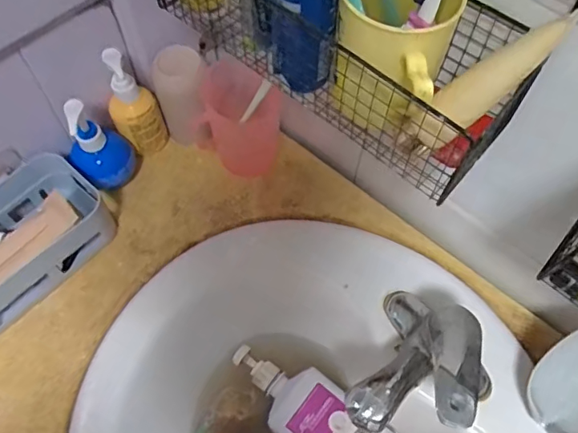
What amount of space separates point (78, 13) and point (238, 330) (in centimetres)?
36.3

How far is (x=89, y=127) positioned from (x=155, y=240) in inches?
5.50

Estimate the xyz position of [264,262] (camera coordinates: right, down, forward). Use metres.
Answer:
(-0.028, 0.052, 0.561)

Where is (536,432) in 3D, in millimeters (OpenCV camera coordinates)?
(230, 201, 451)

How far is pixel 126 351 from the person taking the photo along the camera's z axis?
0.489 metres

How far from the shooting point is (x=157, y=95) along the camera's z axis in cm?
57.0

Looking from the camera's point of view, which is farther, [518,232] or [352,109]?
[518,232]

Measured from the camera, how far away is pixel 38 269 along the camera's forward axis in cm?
49.2

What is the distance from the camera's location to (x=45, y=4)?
486 millimetres

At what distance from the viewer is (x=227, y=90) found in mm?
558

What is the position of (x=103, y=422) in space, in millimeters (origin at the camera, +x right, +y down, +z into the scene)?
(-173, 192, 462)

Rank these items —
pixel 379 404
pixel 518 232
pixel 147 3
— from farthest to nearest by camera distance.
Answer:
pixel 147 3
pixel 518 232
pixel 379 404

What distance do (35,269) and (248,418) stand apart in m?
0.272

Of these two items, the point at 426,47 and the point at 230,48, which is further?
the point at 230,48

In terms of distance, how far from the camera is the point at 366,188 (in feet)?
2.001

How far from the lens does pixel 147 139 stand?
586 millimetres

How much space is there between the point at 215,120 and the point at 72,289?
23.6 centimetres

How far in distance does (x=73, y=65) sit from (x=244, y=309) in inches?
12.26

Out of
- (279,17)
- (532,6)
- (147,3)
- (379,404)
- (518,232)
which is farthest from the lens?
(147,3)

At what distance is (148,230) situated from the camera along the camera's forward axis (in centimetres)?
56.3

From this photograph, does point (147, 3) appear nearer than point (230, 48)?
No

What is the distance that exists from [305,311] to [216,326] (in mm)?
106

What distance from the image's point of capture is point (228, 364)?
561 mm
